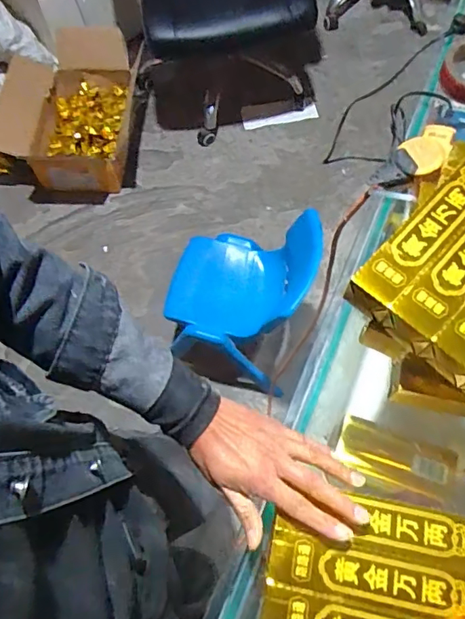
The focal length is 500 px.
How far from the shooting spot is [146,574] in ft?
1.50

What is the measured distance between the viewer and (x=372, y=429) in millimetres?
669

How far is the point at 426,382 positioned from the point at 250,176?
4.270 feet

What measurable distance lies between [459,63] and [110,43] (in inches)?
54.37

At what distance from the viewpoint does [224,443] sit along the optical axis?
1.484 ft

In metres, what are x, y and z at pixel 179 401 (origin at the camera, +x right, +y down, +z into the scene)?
(-0.048, 0.082, 0.454)

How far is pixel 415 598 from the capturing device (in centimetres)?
41.9

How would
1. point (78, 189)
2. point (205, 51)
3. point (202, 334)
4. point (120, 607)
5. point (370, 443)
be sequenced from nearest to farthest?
point (120, 607) → point (370, 443) → point (202, 334) → point (205, 51) → point (78, 189)

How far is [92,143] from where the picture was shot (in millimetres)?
1621

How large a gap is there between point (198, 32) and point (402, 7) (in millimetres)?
801

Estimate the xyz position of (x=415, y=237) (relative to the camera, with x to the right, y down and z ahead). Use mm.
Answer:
(165, -66, 457)

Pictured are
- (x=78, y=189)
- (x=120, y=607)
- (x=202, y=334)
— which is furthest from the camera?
(x=78, y=189)

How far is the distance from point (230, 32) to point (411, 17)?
720 mm

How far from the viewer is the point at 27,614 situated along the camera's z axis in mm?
292

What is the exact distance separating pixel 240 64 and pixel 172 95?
287 mm

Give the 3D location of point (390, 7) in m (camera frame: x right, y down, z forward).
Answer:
(0.556, -1.067, 1.747)

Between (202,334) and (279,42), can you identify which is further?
(279,42)

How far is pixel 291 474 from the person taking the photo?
0.44 metres

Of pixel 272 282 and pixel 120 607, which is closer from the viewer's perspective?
pixel 120 607

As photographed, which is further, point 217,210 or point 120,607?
point 217,210

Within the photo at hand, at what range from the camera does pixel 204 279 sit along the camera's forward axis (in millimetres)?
1291

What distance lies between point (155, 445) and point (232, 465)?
0.33 meters

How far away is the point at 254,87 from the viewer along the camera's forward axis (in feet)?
5.76
